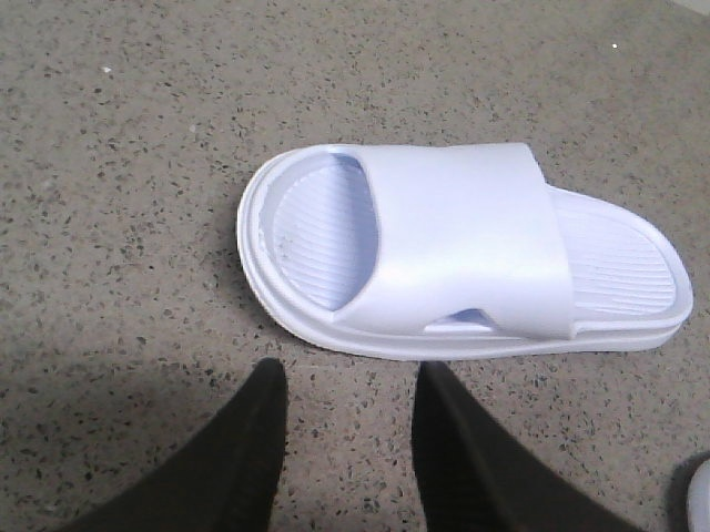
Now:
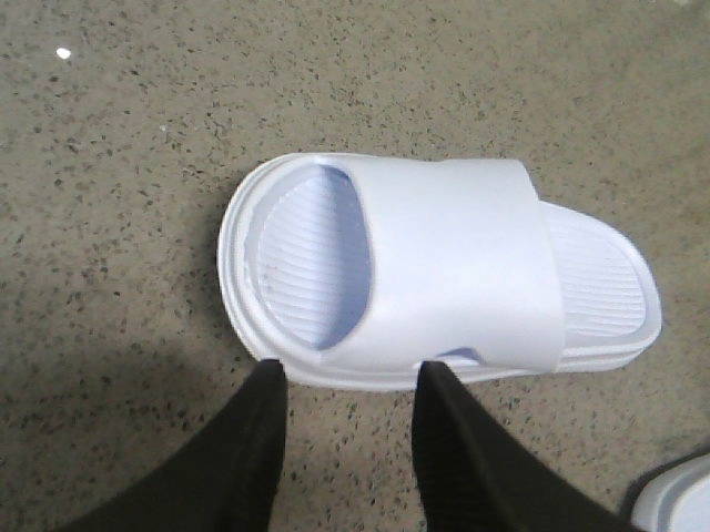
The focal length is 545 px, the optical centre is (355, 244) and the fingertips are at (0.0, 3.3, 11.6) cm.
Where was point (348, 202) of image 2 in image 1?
[362, 189]
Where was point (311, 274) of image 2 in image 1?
[326, 250]
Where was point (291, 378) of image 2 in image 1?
[308, 339]
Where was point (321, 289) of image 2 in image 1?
[335, 263]
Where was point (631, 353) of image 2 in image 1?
[662, 330]
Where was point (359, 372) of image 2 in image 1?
[374, 334]
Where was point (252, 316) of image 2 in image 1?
[268, 277]
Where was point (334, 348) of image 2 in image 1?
[345, 308]
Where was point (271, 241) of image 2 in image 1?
[287, 218]
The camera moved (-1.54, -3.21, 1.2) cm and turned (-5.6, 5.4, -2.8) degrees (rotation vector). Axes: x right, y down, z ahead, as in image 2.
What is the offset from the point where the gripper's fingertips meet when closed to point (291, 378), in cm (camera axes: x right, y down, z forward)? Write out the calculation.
In image 1: (308, 339)
Lens distortion: small
Corrected for the turn = (308, 339) rotated by (5.6, -5.4, 2.8) degrees = (253, 282)
Disparity in y = 282 − 378 = -96 px
Pixels from centre = 282 − 244 = 38 px
Depth = (focal length × move down − pixels from centre × move ahead) ÷ disparity = (545 × (-3.21) − 38 × 1.2) ÷ (-96) = (-1749.45 − 45.6) ÷ (-96) = -1795.05 ÷ (-96) = 18.7 cm
Right of the camera = (x − centre x) × depth ÷ focal length = (291 − 355) × 18.7 ÷ 545 = -2.2 cm
Down from the camera = (y − centre y) × depth ÷ focal length = (378 − 244) × 18.7 ÷ 545 = 4.6 cm
From the fingertips = (right, down, depth) − fingertips = (-2.2, 4.6, 18.7) − (0.0, 3.3, 11.6) = (-2.2, 1.3, 7.1) cm
If I closed now, would that point be between the fingertips? no
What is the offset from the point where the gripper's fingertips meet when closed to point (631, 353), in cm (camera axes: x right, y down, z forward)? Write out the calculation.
In image 1: (662, 330)
Lens distortion: small
Corrected for the turn = (662, 330) rotated by (5.6, -5.4, 2.8) degrees = (592, 286)
Disparity in y = 286 − 353 = -67 px
Pixels from centre = 286 − 244 = 42 px
Depth = (focal length × move down − pixels from centre × move ahead) ÷ disparity = (545 × (-3.21) − 42 × 1.2) ÷ (-67) = (-1749.45 − 50.4) ÷ (-67) = -1799.85 ÷ (-67) = 26.9 cm
Right of the camera ≈ 13.4 cm
Down from the camera ≈ 5.3 cm
From the fingertips = (right, down, depth) − fingertips = (13.4, 5.3, 26.9) − (0.0, 3.3, 11.6) = (13.4, 2.0, 15.3) cm
If I closed now, would that point be between the fingertips? no
